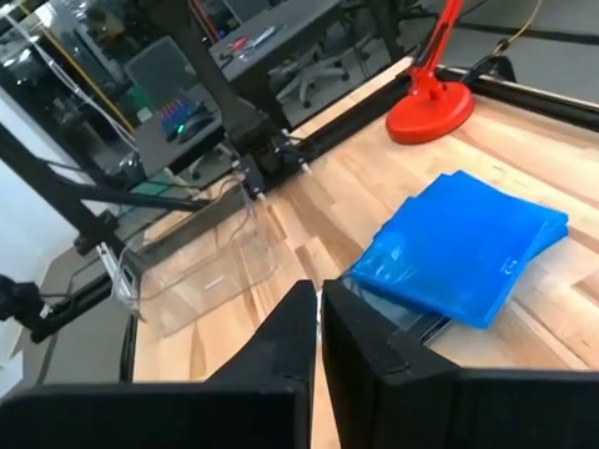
estimated 3D distance, the spot at (263,24) to the spot at (228,177) - 71.4 cm.
closer to camera (the spot at (281,428) vs the spot at (228,177)) - The spot at (281,428).
depth of the spot at (337,55) - 364.2 cm.
the spot at (504,85) camera distance - 66.7 cm.
the spot at (34,81) camera range - 305.3 cm.
the spot at (263,24) depth - 137.6 cm.
